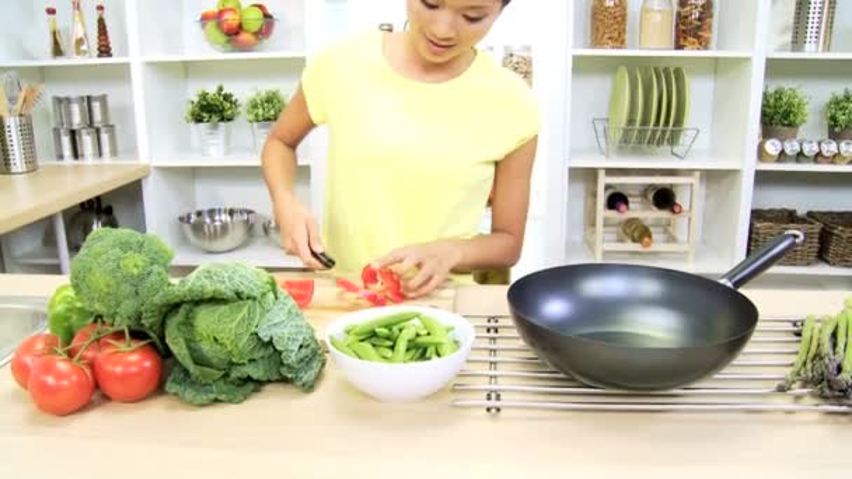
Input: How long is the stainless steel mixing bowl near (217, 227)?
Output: 0.21 m
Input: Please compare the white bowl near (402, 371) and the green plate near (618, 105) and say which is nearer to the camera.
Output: The white bowl
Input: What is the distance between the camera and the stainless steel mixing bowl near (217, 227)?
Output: 3.10 m
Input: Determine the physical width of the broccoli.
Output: 0.13 m
